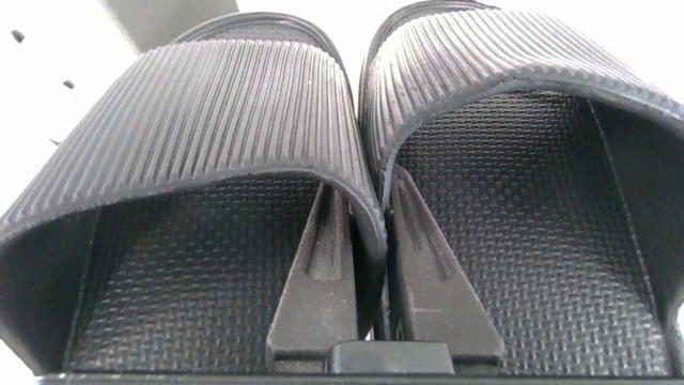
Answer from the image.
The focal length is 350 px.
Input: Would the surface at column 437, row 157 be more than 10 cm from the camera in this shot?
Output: Yes
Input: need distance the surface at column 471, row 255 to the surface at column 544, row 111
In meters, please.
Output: 0.074 m
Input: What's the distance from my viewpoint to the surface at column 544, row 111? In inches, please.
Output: 6.0 in
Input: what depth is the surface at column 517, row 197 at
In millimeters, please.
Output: 140 mm
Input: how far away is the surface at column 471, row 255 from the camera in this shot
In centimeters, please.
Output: 13.0 cm
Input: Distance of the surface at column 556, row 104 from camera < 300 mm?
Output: Yes
